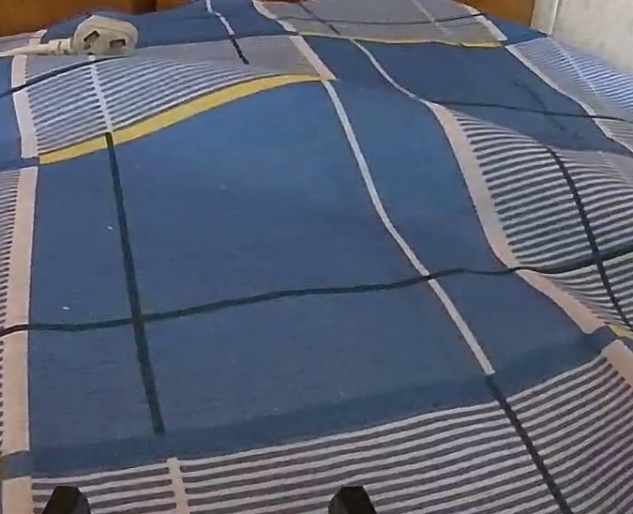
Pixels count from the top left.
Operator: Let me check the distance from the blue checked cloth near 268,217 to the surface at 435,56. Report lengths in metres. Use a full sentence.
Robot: The Euclidean distance from the blue checked cloth near 268,217 to the surface at 435,56 measures 0.229 metres.
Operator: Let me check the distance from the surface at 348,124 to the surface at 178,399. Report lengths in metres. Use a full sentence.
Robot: The Euclidean distance from the surface at 348,124 to the surface at 178,399 measures 0.132 metres.
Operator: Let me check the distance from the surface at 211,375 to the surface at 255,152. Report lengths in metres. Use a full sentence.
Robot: The Euclidean distance from the surface at 211,375 to the surface at 255,152 measures 0.105 metres.
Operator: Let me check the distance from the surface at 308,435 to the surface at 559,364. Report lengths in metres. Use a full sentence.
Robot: The Euclidean distance from the surface at 308,435 to the surface at 559,364 measures 0.080 metres.
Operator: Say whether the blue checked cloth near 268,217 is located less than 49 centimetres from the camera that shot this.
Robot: Yes
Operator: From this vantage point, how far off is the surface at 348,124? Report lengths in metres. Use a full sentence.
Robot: The surface at 348,124 appears at a camera distance of 0.225 metres.
